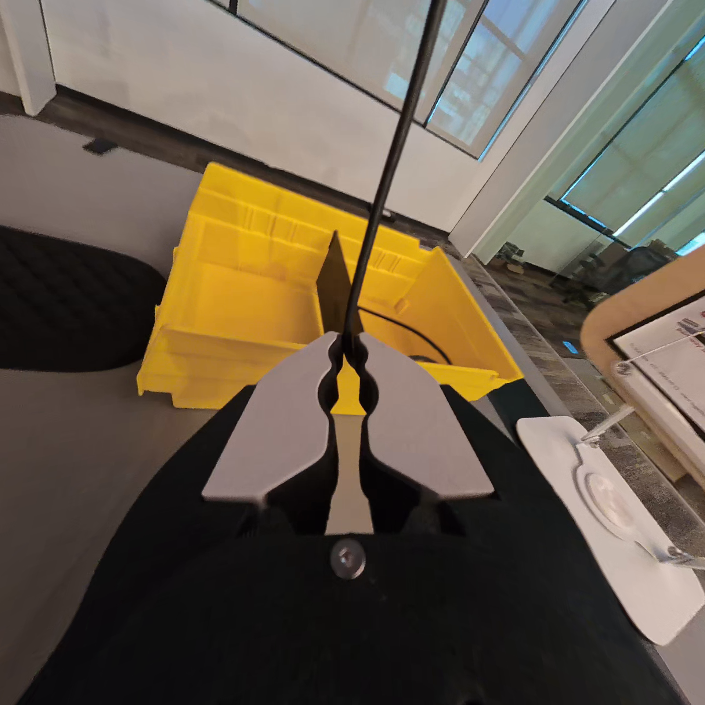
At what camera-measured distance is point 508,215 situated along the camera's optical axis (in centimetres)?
313.8

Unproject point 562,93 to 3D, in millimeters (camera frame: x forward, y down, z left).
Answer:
(2448, -2144, -1737)

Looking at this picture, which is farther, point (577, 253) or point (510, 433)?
point (577, 253)

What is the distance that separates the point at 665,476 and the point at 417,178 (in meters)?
3.007

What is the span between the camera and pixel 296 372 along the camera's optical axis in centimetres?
10.2

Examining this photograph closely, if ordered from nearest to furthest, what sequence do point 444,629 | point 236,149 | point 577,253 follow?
point 444,629 → point 236,149 → point 577,253

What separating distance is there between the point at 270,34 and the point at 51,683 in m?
2.842

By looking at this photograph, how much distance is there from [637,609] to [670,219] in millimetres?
6335

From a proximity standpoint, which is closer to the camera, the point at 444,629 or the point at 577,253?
the point at 444,629

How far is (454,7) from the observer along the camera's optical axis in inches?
80.27

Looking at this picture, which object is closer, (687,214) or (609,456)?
(609,456)

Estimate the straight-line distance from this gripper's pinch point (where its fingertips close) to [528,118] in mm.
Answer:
3633

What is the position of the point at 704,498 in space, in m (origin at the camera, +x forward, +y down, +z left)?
(2.022, 0.995, -2.403)

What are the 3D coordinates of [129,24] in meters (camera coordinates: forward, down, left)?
(1.679, -1.863, 1.264)

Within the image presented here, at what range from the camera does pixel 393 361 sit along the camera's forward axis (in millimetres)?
107

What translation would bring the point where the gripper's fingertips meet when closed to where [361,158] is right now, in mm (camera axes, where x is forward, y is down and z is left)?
(2397, -1664, -76)

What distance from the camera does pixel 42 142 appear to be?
34.6 cm

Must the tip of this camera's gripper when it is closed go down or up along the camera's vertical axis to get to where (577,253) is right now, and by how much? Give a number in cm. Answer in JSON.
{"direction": "up", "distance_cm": 143.7}

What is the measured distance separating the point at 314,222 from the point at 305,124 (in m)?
2.526

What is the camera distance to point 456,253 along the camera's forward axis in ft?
10.511

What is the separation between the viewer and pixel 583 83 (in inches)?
91.36

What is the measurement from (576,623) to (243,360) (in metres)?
0.173

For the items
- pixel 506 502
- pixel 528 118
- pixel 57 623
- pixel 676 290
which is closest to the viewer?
pixel 506 502

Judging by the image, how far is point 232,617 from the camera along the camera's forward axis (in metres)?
0.044

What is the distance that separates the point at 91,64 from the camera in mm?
1750

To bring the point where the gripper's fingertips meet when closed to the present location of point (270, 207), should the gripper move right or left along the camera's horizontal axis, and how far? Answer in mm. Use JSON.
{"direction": "left", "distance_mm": 84}

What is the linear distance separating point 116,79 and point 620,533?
297.1 cm
